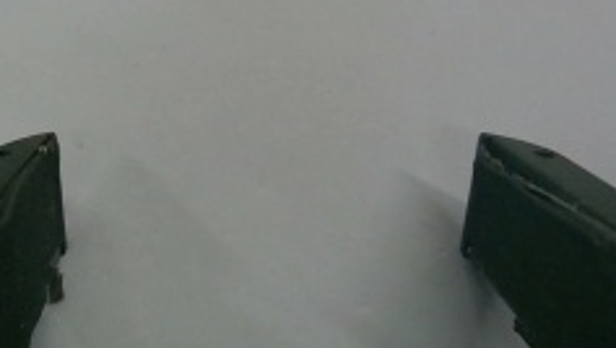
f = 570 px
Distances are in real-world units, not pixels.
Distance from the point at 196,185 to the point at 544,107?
0.082 m.
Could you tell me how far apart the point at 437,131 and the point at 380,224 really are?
0.027 m.
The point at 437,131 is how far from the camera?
0.131 m.
